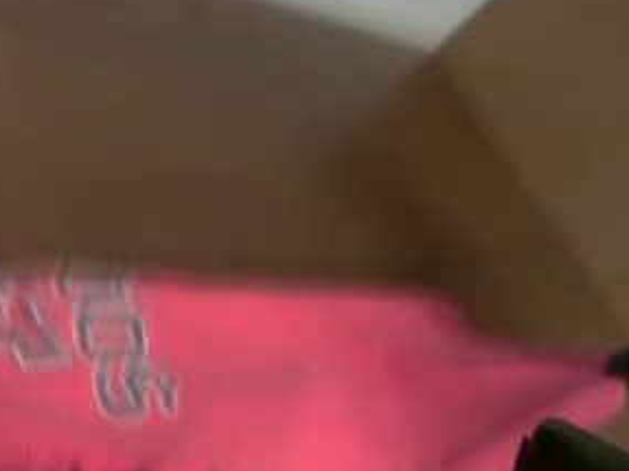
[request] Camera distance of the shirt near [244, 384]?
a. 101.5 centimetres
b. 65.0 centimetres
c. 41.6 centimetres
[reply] c
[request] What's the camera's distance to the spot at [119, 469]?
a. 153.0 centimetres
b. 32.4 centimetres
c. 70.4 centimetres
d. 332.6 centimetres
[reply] b
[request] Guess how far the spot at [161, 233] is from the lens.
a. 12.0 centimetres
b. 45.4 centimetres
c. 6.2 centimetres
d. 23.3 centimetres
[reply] b
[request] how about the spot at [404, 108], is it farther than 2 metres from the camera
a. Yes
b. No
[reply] b
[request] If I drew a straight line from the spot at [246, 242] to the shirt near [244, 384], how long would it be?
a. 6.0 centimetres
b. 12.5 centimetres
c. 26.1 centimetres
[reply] b
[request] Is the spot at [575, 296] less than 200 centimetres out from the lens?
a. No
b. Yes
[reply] b
